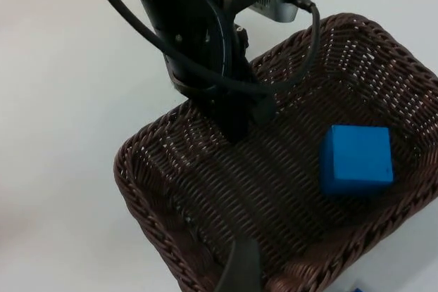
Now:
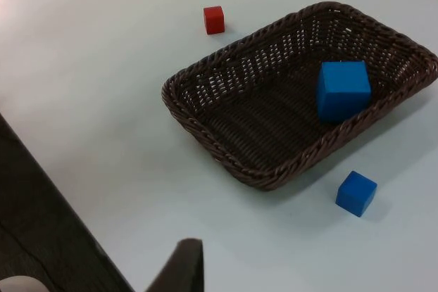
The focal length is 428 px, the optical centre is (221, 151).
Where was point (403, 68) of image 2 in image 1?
[436, 125]
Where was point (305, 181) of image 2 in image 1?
hidden
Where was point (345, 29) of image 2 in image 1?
[366, 54]
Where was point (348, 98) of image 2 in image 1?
[362, 184]
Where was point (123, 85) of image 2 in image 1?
[71, 110]
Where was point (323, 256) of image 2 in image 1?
out of view
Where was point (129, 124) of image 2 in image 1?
[77, 176]
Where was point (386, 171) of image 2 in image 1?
[398, 272]
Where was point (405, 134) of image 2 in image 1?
[426, 214]
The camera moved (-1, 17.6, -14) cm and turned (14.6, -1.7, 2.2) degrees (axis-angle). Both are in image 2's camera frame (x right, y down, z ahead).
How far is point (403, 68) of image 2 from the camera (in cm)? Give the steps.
Same point in image 1: (436, 125)
Lens distortion: small
With the camera's turn undone = (436, 125) rotated by (-14.6, 1.7, -2.2) degrees = (456, 227)
Disparity in y = 227 - 68 = 159 px
Pixels from centre = 227 - 151 = 76 px
Depth = (focal length × move down - pixels from centre × move ahead) / disparity = (428 × 17.6 - 76 × (-14)) / 159 = (7532.8 - (-1064)) / 159 = 8596.8 / 159 = 54.1 cm
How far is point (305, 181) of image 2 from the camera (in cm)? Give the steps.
Same point in image 1: hidden, so can't triangulate
Depth by eye ≈ 48.3 cm
